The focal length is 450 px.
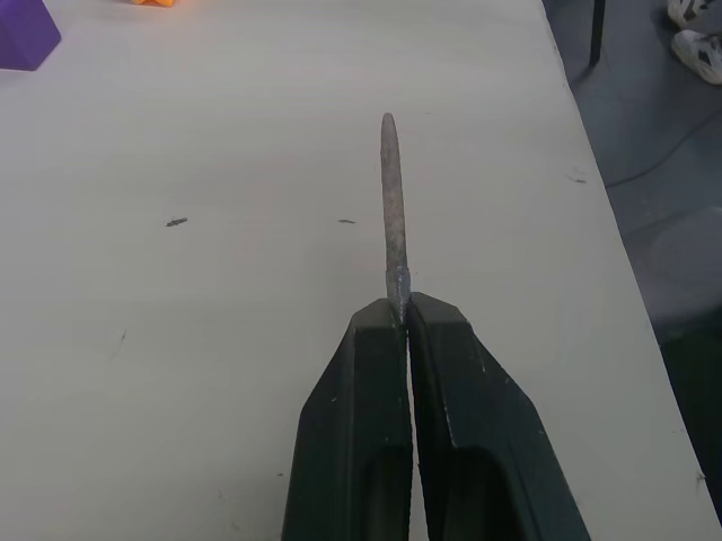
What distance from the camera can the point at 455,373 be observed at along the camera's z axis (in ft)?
0.221

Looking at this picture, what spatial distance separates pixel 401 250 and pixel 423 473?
0.160 ft

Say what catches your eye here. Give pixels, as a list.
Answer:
- lace [390,196]

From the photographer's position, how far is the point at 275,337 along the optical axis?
138mm

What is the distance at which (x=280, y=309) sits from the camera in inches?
5.66

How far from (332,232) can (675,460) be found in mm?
126

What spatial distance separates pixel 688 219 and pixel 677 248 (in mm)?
25

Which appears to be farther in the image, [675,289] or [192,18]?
[675,289]

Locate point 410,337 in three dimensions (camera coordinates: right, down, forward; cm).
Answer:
(0.9, 1.3, 8.5)

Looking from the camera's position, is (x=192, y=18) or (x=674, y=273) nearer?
(x=192, y=18)

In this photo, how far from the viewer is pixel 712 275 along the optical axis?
30.3 centimetres

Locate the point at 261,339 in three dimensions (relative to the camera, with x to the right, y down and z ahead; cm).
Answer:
(-3.1, 2.2, 13.7)

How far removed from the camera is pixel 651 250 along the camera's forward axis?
330 mm

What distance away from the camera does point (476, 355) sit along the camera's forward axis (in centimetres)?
7.1

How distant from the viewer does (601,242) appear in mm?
165

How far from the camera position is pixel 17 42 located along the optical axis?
0.675 feet

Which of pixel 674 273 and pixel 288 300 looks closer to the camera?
pixel 288 300

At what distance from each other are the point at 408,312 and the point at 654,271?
0.318 meters
